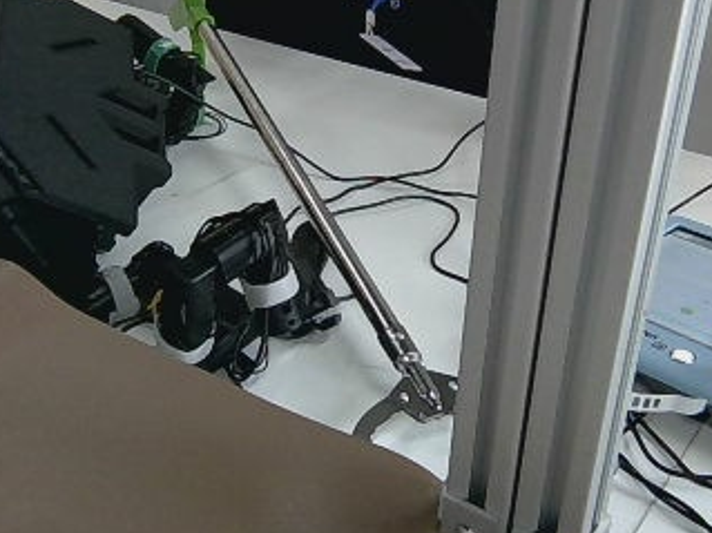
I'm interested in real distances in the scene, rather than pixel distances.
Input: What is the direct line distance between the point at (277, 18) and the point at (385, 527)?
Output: 107.6 cm
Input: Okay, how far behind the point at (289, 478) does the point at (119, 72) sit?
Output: 36.5 cm
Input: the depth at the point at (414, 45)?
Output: 135.1 cm
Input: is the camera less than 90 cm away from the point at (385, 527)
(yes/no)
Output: Yes
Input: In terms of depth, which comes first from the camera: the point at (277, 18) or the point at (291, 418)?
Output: The point at (291, 418)
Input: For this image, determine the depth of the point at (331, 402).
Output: 69.8 cm
